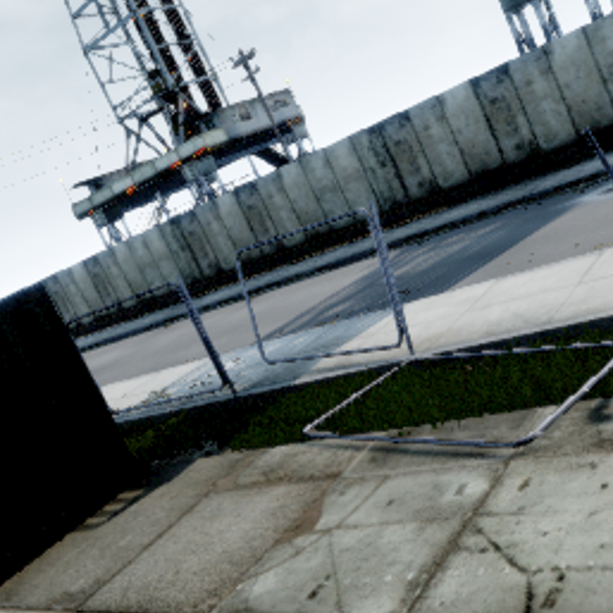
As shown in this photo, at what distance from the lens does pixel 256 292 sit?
26.9 meters

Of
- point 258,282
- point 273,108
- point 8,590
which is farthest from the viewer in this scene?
point 273,108

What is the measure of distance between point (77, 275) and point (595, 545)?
35.7 m

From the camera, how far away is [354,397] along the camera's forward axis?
9810 mm

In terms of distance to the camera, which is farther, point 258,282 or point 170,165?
point 170,165

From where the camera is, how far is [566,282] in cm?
1051

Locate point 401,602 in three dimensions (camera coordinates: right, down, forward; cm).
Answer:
(67, 200, 523)

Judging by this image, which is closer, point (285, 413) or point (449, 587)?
point (449, 587)

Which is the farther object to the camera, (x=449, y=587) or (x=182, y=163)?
(x=182, y=163)

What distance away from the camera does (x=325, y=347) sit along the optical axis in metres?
13.5

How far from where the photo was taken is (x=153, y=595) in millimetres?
7191

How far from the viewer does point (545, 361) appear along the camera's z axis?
8.20 meters

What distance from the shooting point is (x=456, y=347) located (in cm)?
1002

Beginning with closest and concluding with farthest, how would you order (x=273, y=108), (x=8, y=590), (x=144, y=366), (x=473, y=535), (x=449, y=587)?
1. (x=449, y=587)
2. (x=473, y=535)
3. (x=8, y=590)
4. (x=144, y=366)
5. (x=273, y=108)

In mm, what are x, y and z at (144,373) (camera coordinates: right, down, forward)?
(-4270, 1755, 21086)

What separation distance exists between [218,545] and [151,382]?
10.7 metres

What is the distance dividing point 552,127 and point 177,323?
15.1 metres

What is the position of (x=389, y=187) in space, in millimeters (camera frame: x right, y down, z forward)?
(2896, -4073, 25574)

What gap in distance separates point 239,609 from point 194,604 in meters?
0.61

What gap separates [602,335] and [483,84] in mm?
15661

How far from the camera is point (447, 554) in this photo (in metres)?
5.51

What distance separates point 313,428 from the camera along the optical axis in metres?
9.44

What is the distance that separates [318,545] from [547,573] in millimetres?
2330
